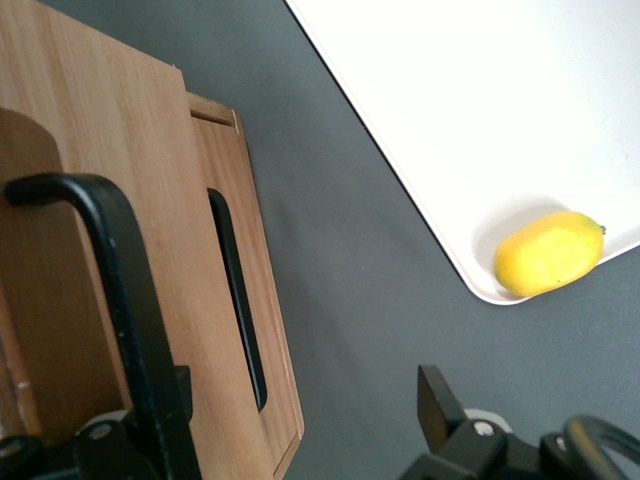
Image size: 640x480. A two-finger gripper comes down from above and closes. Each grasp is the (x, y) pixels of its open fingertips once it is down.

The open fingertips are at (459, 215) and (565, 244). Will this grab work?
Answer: No

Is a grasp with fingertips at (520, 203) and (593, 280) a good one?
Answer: Yes

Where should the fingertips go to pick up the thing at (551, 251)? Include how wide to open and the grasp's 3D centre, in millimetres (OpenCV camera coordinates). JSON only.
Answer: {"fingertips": [[533, 299], [552, 201]], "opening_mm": 82, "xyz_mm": [176, 9, 309]}

